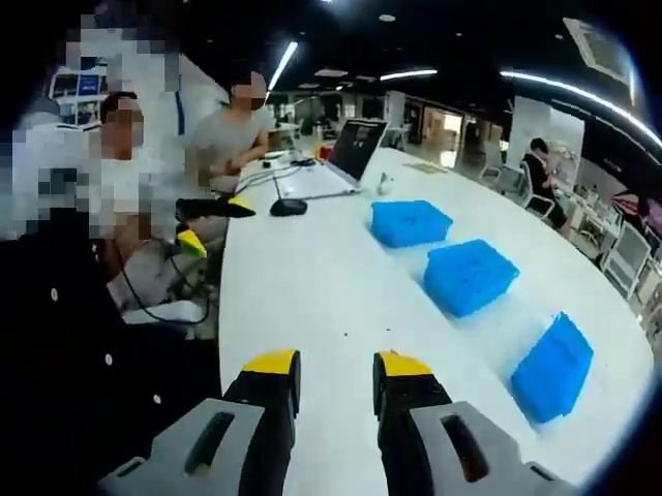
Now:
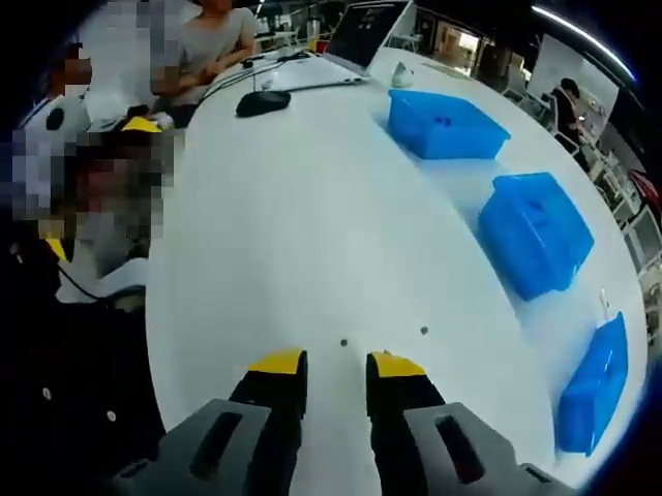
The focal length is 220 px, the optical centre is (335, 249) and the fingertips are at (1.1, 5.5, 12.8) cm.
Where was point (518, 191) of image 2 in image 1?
[451, 256]
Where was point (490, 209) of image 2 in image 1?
[430, 271]
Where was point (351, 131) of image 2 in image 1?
[347, 233]
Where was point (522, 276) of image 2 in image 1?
[453, 303]
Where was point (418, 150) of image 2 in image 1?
[390, 242]
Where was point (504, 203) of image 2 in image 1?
[439, 265]
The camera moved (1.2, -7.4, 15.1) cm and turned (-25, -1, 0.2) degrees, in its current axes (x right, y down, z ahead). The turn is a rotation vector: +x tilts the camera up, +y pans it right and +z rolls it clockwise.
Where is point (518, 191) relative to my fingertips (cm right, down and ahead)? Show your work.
Match in image 1: (451, 256)
Lens distortion: too large to triangulate
Depth by eye ≈ 17.5 cm
Right of the camera ≈ 20.5 cm
Down from the camera ≈ -6.5 cm
Offset = (right, down, depth) - fingertips = (20.5, -6.5, 17.5) - (1.1, 5.5, 12.8) = (19.4, -12.0, 4.7) cm
Between the fingers? no
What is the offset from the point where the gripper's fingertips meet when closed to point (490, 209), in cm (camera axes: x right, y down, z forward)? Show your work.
Match in image 1: (430, 271)
Lens distortion: too large to triangulate
Depth by eye ≈ 17.2 cm
Right of the camera ≈ 15.1 cm
Down from the camera ≈ -4.0 cm
Offset = (right, down, depth) - fingertips = (15.1, -4.0, 17.2) - (1.1, 5.5, 12.8) = (14.0, -9.5, 4.4) cm
Between the fingers? no
